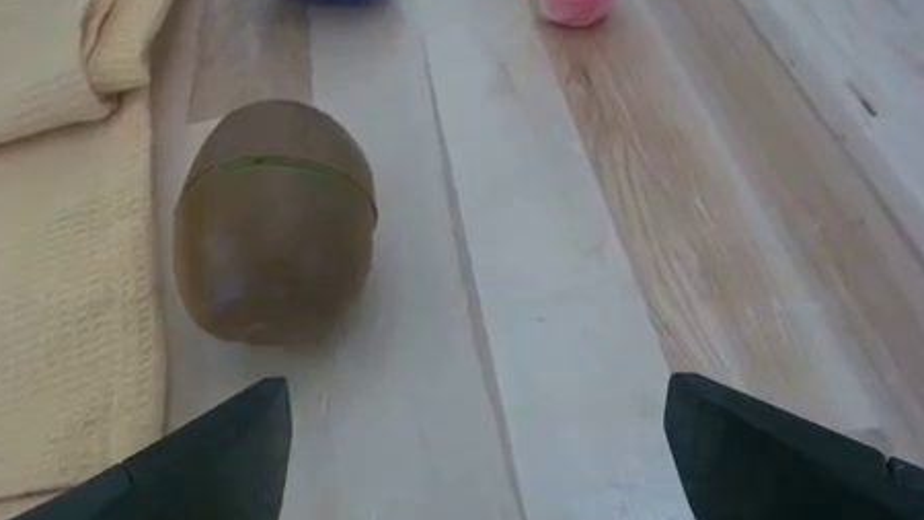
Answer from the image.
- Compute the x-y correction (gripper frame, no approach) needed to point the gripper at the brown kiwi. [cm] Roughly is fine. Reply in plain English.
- I'd say 4 centimeters left and 2 centimeters up.
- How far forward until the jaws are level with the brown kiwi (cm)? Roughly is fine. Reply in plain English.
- Roughly 5 centimeters.
